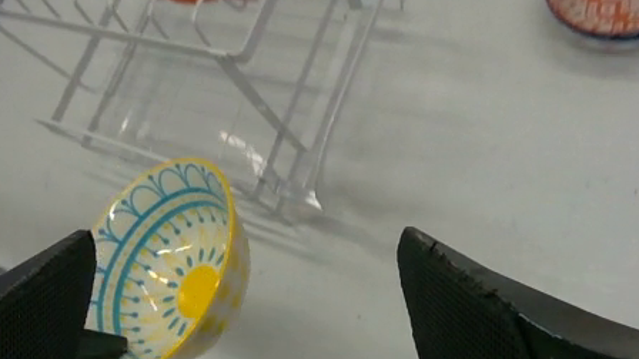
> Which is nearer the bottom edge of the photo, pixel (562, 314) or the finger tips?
Pixel (562, 314)
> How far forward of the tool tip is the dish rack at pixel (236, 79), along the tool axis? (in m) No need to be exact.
0.21
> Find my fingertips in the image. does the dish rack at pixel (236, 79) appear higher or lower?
Higher
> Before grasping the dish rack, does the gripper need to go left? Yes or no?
Yes
